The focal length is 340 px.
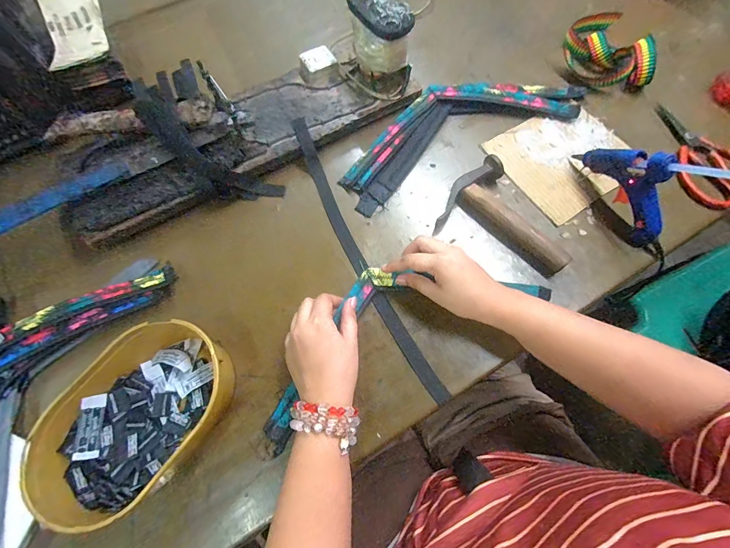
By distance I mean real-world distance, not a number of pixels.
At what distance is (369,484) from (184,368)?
281mm

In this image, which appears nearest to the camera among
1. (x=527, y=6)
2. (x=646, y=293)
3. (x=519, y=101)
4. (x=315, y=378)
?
(x=315, y=378)

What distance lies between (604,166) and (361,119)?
320mm

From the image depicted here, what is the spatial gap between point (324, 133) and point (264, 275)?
0.22 meters

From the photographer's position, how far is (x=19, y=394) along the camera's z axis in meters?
0.37

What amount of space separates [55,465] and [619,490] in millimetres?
475

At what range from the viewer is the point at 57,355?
1.251 ft

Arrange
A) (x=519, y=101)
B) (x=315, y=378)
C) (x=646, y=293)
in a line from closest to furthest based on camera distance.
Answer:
(x=315, y=378) → (x=519, y=101) → (x=646, y=293)

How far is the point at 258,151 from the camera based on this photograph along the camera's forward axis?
1.513 ft

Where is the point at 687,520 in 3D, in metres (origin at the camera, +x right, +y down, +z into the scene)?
(0.183, 0.139, 0.191)

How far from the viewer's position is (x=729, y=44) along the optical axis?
0.66 metres

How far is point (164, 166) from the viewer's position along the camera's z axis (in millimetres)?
429

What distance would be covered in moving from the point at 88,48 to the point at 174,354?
0.49 metres

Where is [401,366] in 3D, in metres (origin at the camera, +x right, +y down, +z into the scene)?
(0.041, 0.104, 0.379)

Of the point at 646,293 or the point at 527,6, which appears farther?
the point at 646,293

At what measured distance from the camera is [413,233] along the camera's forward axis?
440mm

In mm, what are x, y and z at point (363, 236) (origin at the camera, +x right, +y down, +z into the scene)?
(-2, -50, 444)

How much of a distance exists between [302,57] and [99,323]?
45.3 centimetres

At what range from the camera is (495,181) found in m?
0.47

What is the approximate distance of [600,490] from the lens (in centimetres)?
24.8

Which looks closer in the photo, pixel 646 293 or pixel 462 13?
pixel 462 13

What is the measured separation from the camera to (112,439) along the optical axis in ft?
1.12

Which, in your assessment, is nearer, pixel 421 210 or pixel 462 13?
pixel 421 210
